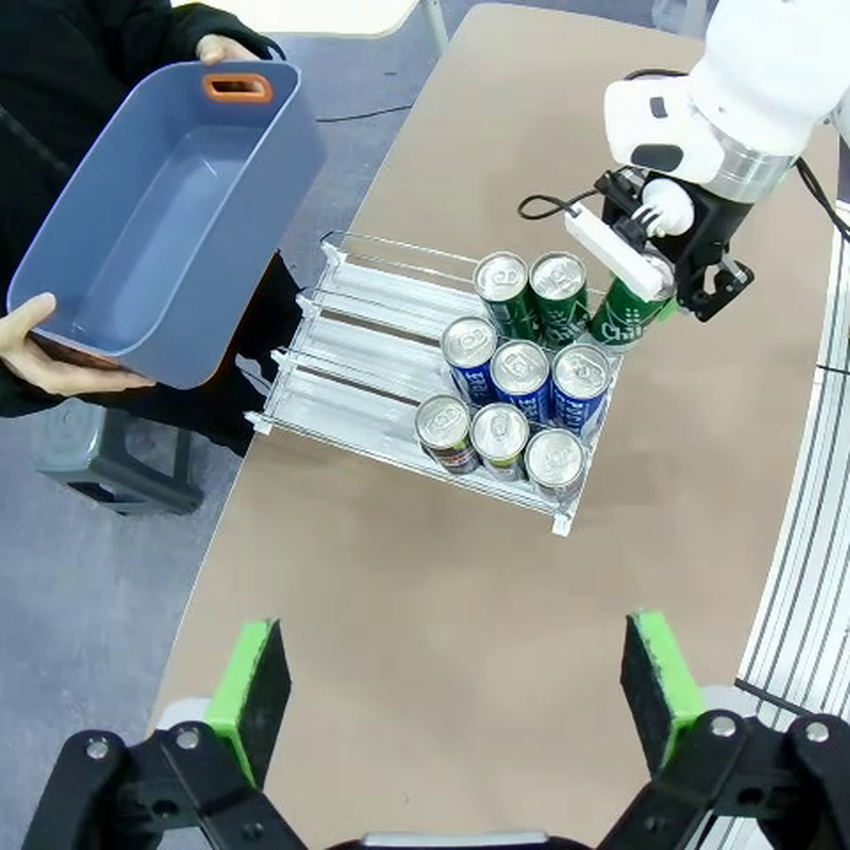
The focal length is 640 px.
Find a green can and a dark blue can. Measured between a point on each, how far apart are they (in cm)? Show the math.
Green can: pixel (556, 275), depth: about 56.5 cm
Dark blue can: pixel (521, 372), depth: about 54.9 cm
Gap in the image plane: about 9.8 cm
Depth gap = 56.5 - 54.9 = 1.6 cm
Total distance = sqrt(gap in the image plane^2 + depth gap^2) = sqrt(9.8^2 + 1.6^2) = 9.9 cm
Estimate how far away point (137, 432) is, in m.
1.727
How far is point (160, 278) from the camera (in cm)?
53.1
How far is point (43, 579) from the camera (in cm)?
169.2
